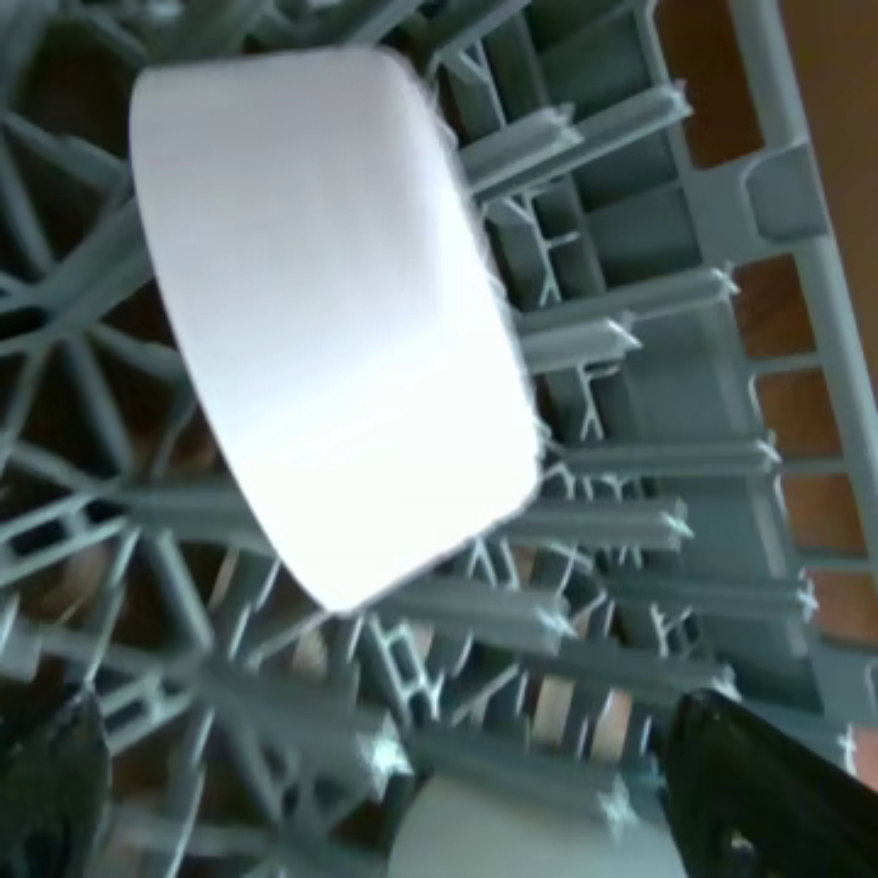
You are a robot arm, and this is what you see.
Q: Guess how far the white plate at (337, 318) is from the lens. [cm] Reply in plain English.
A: It's roughly 12.5 centimetres from the lens.
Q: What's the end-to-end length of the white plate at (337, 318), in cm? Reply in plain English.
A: Probably 9.5 centimetres.
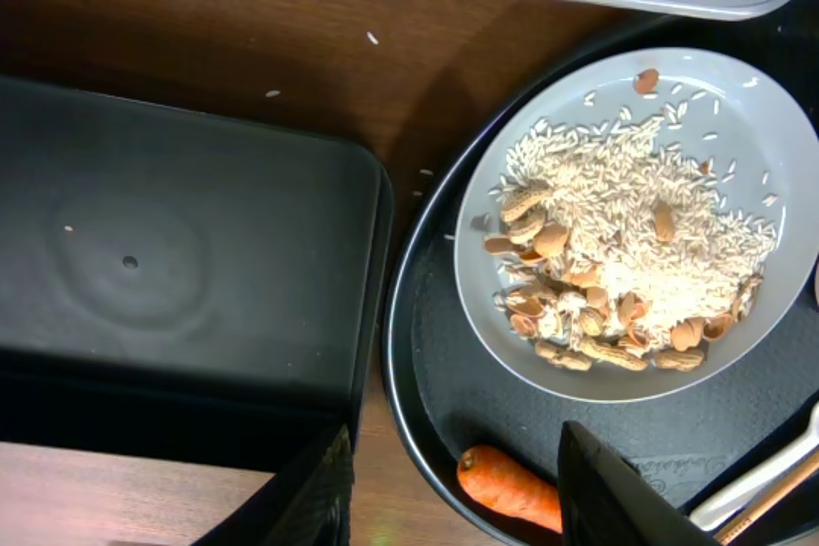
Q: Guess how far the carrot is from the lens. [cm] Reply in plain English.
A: It's roughly 29.6 centimetres from the lens.
